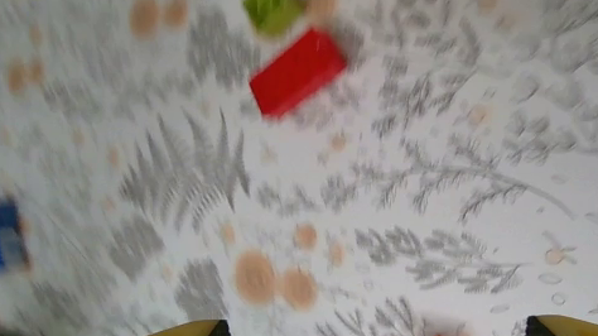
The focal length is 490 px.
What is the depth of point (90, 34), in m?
0.471
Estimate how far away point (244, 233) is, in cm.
37.1
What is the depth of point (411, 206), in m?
0.306
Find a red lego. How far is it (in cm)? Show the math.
Location: (312, 63)
Opposite edges: (259, 106), (335, 43)
Size in the image = √((335 - 259)² + (106 - 43)²) = 99 px
Actual size ≈ 6.7 cm
Depth = focal length × actual size / size in the image = 490 × 6.7 / 99 = 33.2 cm
